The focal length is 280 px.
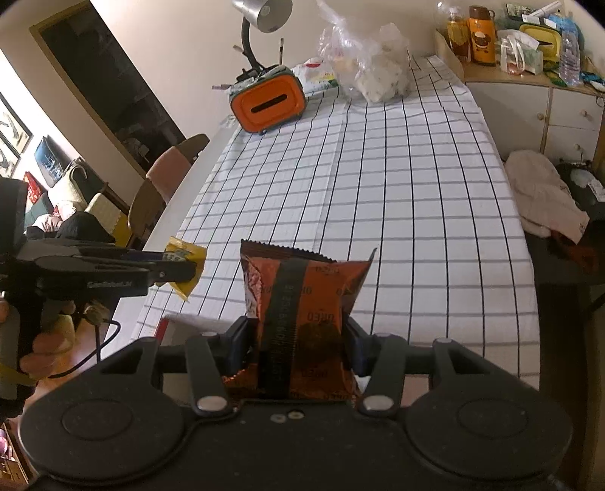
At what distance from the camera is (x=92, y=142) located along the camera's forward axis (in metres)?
1.62

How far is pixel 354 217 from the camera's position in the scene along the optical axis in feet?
1.45

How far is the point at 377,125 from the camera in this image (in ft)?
1.84

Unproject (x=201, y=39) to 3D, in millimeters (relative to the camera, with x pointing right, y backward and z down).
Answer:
(-381, -833, -872)

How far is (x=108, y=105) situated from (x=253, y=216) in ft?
10.23

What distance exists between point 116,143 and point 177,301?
2113 mm

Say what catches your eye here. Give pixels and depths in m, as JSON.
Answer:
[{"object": "padded chair", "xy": [170, 170], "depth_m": 0.861}, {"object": "orange Oreo snack bag", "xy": [306, 302], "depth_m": 0.116}, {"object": "white black-grid tablecloth", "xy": [397, 211], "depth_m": 0.414}]

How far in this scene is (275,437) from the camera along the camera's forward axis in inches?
1.85

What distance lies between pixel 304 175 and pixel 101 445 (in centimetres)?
55.3

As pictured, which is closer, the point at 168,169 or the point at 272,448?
the point at 272,448

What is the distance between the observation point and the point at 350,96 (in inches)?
25.26

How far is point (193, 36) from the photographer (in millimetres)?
820

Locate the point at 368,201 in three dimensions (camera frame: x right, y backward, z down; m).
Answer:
(0.119, -0.448, -0.090)

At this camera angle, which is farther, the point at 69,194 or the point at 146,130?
the point at 146,130

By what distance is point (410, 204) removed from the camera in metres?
0.41

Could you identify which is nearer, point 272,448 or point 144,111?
point 272,448

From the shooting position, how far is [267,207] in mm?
535

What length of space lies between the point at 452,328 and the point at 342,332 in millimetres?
246
